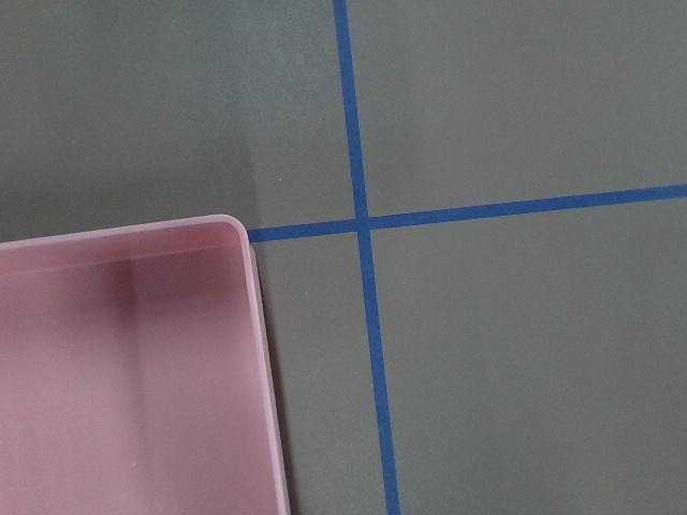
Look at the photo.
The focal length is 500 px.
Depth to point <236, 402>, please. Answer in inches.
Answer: 14.8 inches
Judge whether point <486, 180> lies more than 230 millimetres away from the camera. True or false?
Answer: true
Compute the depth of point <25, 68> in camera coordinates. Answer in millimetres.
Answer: 379 millimetres
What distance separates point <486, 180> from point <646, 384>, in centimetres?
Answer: 20.7 centimetres
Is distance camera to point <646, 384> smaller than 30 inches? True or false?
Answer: true
